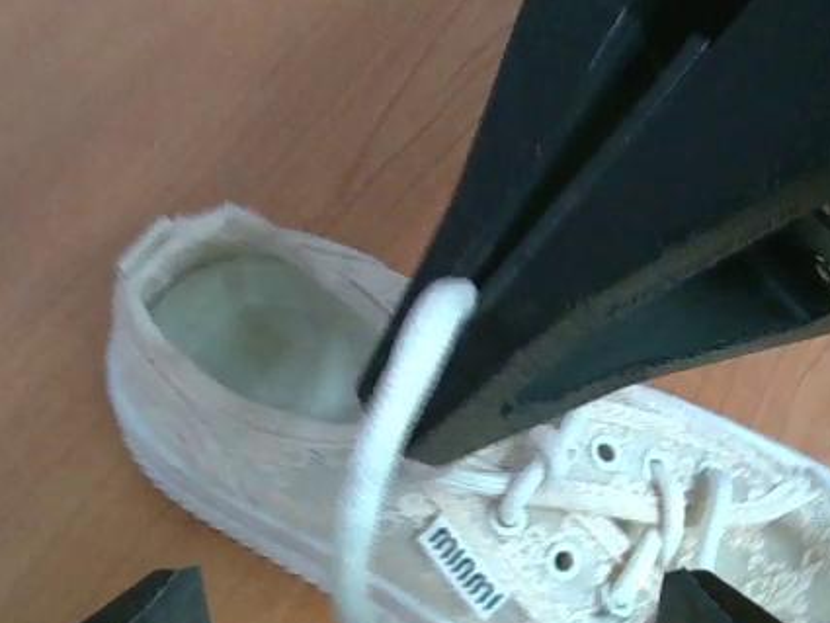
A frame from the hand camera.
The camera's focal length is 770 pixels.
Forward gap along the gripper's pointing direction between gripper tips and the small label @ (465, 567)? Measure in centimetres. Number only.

6.4

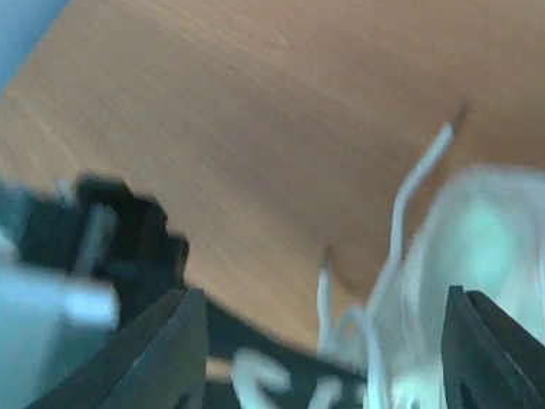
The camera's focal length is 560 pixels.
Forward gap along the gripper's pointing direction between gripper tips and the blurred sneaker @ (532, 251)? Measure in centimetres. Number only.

8.2

